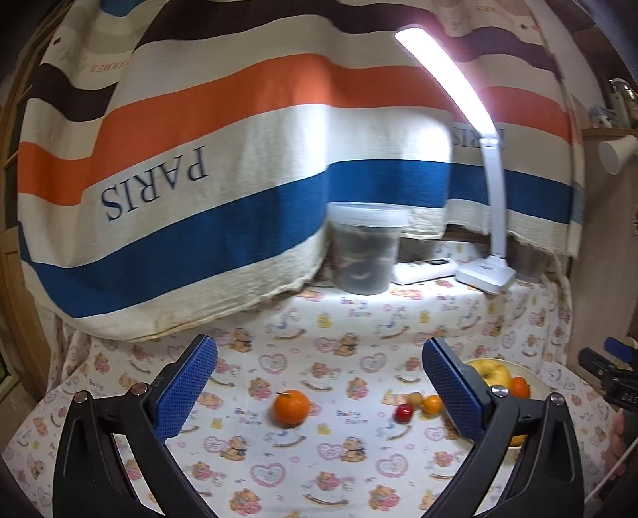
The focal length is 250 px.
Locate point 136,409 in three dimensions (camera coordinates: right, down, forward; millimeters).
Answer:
(-57, 45, 51)

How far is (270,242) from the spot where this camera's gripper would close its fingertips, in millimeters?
126

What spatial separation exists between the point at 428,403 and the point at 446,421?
40mm

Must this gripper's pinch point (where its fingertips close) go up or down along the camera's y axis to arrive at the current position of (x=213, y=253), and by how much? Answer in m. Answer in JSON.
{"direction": "up", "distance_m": 0.047}

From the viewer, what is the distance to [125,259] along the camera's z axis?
20.0 centimetres

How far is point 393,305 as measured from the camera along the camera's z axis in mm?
288

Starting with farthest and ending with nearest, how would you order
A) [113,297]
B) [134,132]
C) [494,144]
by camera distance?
[494,144], [113,297], [134,132]

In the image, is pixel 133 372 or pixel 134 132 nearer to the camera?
pixel 134 132

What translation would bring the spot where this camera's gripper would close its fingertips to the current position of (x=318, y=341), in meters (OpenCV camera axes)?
(0.001, 0.057, 0.158)

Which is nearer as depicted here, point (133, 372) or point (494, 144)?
point (494, 144)

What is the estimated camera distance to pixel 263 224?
22.8 cm

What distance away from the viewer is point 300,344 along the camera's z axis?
288mm

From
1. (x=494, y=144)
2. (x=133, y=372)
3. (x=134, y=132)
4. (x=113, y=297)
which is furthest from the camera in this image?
(x=133, y=372)

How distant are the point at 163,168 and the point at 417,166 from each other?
0.993ft

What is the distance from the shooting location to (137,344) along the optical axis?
0.27 m

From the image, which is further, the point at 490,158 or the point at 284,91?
the point at 490,158

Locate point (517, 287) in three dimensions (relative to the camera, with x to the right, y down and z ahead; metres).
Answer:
(0.341, 0.037, 0.314)

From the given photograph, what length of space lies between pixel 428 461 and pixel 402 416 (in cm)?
7.2

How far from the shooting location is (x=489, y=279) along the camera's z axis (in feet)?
0.97

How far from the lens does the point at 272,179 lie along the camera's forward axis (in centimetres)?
21.9

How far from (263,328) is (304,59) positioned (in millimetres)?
309

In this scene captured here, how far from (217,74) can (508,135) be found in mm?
400

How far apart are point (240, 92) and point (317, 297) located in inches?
9.52

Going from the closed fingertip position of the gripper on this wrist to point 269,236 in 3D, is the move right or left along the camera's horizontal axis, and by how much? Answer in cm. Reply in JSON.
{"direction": "left", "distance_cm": 4.6}

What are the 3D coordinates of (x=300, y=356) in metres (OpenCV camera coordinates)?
(-0.022, 0.115, 0.295)

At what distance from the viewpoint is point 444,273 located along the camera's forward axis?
0.35 m

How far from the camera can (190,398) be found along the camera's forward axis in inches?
3.02
